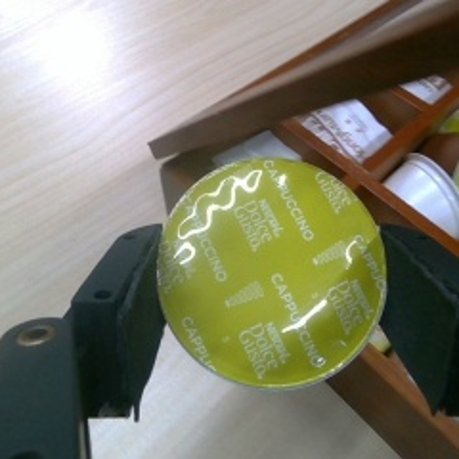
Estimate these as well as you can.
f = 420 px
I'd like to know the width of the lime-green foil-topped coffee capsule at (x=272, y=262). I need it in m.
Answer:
0.049
